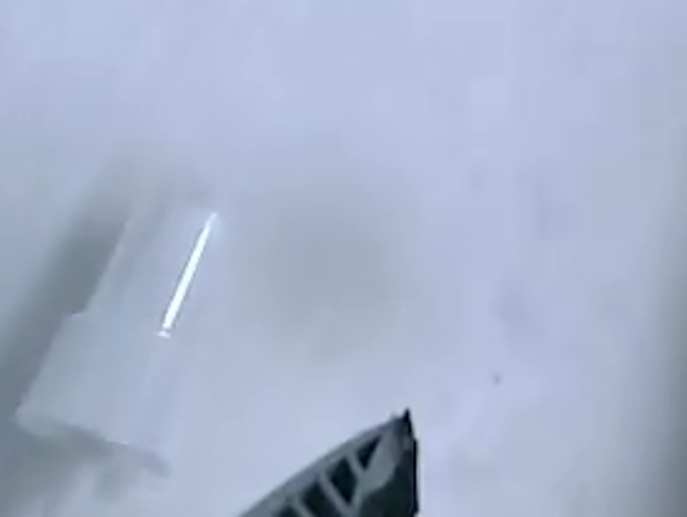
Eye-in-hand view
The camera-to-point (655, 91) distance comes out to 22.7 centimeters.
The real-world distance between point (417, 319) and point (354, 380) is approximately 1.6 centimeters.
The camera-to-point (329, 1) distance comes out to 22.1 centimeters.
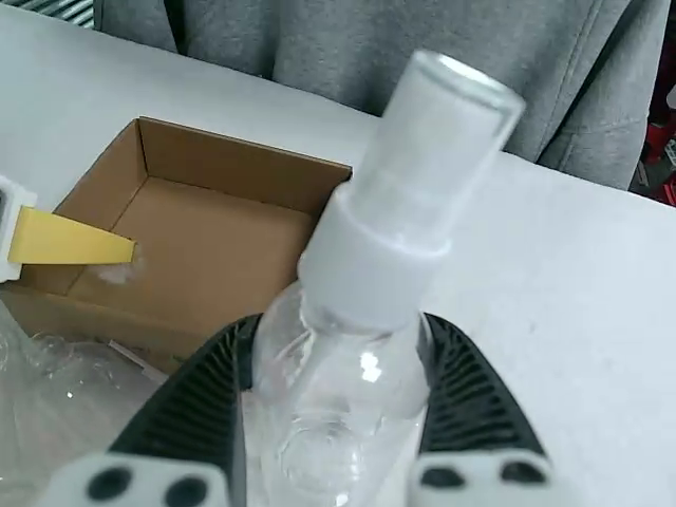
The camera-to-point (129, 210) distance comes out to 35.2 centimeters.
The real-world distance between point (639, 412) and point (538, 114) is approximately 29.5 centimeters.
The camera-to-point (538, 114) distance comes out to 47.8 centimeters.
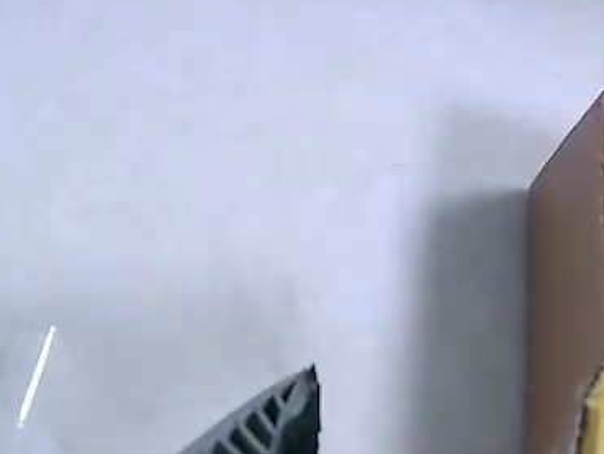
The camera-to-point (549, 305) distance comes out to 21.1 centimeters.
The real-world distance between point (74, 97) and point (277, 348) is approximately 10.3 centimeters.
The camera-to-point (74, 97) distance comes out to 24.2 centimeters.
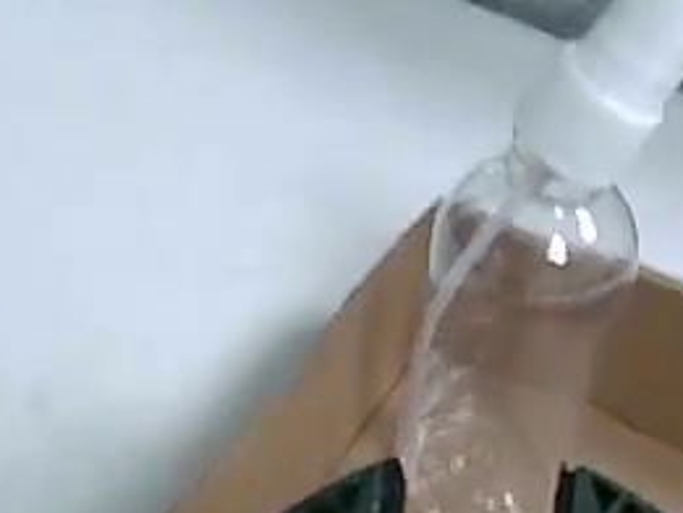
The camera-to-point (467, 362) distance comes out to 26.4 centimeters.
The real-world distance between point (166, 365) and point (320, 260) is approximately 6.3 centimeters.
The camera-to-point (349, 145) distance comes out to 41.2 centimeters.
